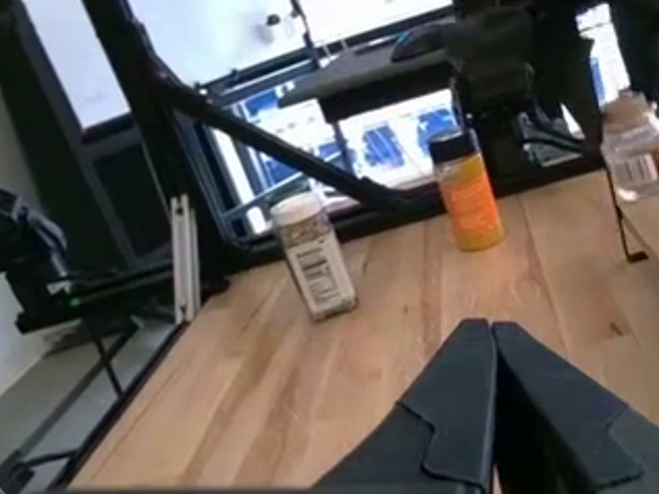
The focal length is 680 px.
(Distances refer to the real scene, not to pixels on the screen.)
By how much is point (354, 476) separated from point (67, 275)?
919 mm

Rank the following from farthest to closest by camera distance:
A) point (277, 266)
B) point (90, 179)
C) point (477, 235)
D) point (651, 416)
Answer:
point (90, 179)
point (277, 266)
point (477, 235)
point (651, 416)

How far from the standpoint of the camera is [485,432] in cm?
6.8

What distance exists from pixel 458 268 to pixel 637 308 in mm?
196

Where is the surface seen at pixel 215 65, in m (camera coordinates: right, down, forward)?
(-0.472, -0.775, 2.946)

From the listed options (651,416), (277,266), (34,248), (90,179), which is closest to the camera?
(651,416)

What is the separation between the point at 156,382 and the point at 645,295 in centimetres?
41.9

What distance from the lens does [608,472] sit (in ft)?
0.190

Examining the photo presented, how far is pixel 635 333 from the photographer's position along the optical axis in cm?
41.1

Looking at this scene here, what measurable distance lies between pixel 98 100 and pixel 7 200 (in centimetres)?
182.9

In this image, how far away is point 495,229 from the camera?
0.625 metres

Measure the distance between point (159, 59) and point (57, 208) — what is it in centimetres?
231.1

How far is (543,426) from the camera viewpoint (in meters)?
0.070

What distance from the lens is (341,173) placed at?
0.772 meters

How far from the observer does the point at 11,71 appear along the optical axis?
2690mm

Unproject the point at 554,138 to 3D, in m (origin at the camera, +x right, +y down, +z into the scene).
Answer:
(0.262, -0.127, 0.756)

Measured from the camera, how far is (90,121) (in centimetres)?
254.7

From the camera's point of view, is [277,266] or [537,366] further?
[277,266]

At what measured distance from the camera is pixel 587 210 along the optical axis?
61.9cm

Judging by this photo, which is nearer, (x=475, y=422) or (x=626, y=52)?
(x=475, y=422)

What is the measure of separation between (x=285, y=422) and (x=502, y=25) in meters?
0.297

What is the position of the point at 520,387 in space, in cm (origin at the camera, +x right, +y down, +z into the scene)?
(2.3, 1.7, 7.9)

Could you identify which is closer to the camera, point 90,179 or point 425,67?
point 425,67
